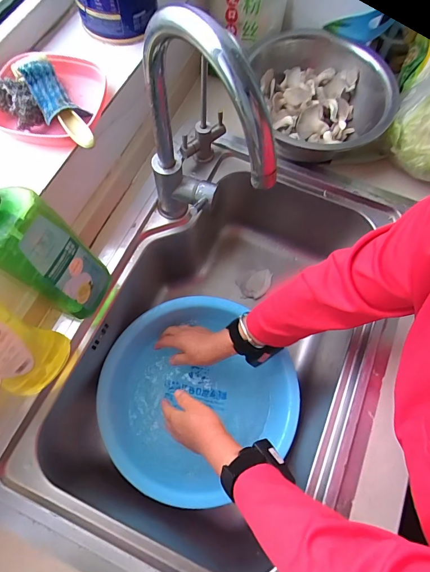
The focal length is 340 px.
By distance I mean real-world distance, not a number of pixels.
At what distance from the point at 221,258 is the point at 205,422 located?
1.300ft

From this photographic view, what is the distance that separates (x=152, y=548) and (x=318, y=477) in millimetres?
239

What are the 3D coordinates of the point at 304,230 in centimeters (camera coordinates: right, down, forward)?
(19.3, -12.0, 72.8)

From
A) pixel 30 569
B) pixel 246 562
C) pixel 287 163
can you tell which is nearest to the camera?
pixel 30 569

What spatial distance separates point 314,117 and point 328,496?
0.595 meters

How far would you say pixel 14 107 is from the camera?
435 mm

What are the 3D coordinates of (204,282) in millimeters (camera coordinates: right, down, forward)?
(-24, -7, 738)

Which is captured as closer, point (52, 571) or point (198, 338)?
point (52, 571)

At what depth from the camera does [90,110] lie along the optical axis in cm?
48.0

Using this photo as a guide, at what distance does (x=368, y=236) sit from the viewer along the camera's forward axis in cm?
38.0

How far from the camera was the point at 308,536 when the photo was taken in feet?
1.011

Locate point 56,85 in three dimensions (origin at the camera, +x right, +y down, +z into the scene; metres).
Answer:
(-0.211, -0.266, 0.449)

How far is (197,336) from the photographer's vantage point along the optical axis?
58.0cm

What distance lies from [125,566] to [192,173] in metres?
0.593

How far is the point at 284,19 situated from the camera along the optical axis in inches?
25.21

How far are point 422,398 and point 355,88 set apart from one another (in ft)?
1.893

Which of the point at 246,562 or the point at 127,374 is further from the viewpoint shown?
the point at 127,374

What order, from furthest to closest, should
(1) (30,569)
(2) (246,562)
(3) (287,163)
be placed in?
(3) (287,163), (2) (246,562), (1) (30,569)

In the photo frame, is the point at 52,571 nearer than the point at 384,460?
Yes

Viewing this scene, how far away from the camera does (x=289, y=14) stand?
0.632 meters

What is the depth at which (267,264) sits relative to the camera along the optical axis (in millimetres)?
765

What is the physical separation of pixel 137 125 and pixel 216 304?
33.8 cm

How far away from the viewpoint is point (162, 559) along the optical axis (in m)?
0.431
